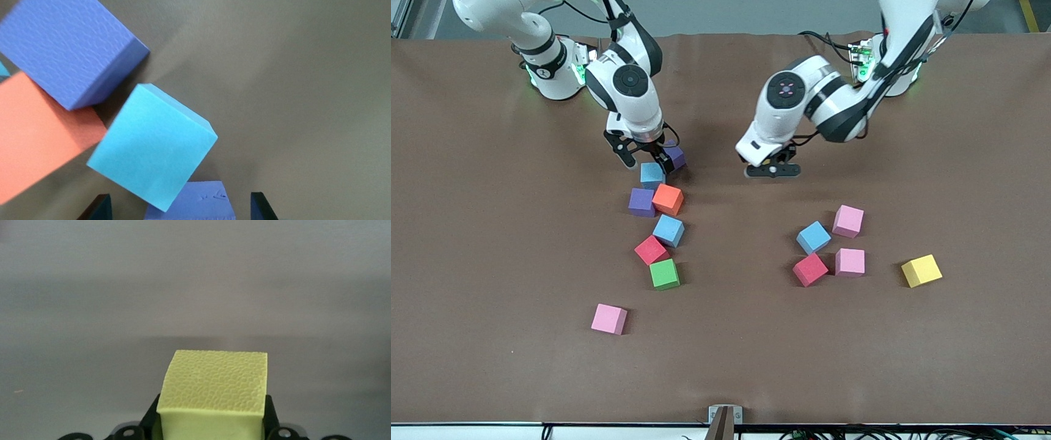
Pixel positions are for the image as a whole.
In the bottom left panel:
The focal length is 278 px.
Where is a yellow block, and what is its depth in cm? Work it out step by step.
Pixel: (212, 383)
Opposite edges: (159, 416), (263, 417)
Span in the image = √((263 − 159)² + (417 − 416)²) = 104 px
Real span ≈ 5.1 cm
Depth = focal length × real span / span in the image = 278 × 5.1 / 104 = 13.6 cm
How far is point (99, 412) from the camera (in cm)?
28.3
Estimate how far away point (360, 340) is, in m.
0.269
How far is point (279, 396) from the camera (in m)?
0.283
